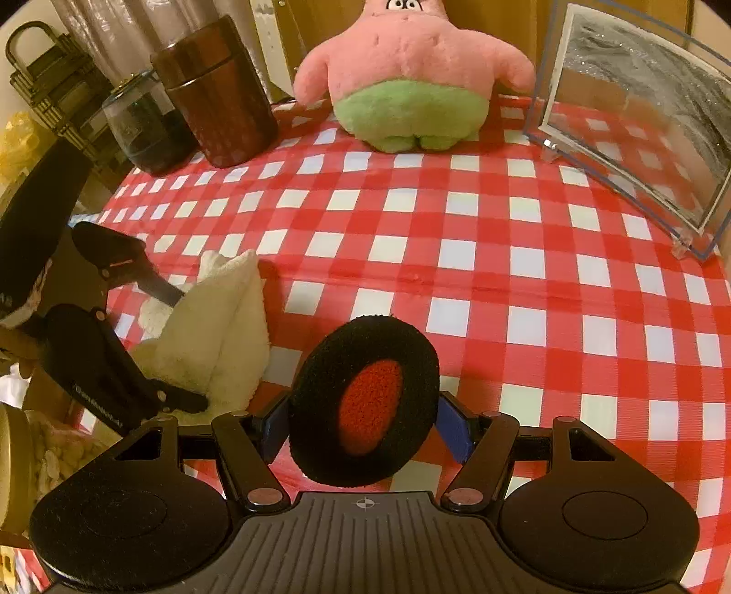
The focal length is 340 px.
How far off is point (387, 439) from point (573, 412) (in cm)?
12.6

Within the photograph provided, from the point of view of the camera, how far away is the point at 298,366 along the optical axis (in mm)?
237

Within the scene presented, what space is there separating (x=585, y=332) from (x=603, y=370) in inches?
1.17

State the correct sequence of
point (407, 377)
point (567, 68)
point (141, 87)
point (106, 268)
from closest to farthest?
point (407, 377)
point (106, 268)
point (567, 68)
point (141, 87)

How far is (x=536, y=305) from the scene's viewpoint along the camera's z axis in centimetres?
21.7

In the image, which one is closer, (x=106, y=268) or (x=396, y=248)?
(x=106, y=268)

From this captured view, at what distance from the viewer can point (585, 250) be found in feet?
0.74

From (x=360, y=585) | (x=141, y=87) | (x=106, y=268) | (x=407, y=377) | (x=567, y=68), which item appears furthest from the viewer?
(x=141, y=87)

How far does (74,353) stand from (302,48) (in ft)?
1.52

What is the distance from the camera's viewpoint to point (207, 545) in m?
0.04

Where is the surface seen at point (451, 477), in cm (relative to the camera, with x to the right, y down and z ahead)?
(5.0, 9.4, 17.9)

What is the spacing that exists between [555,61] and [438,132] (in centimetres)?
14.3

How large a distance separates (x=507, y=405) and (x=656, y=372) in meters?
0.12

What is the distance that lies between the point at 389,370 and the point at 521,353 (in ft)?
0.36

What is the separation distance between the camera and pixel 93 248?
183mm

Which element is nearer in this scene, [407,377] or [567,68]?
[407,377]

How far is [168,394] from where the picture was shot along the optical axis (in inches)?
7.45

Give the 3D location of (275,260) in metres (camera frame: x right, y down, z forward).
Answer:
(-0.079, -0.049, 0.290)

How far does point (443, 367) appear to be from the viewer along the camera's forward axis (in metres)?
0.21

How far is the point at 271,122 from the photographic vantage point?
38.7 centimetres

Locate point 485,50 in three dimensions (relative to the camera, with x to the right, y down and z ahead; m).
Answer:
(0.111, -0.246, 0.229)

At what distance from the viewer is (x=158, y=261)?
0.34m

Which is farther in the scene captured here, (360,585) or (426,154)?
(426,154)
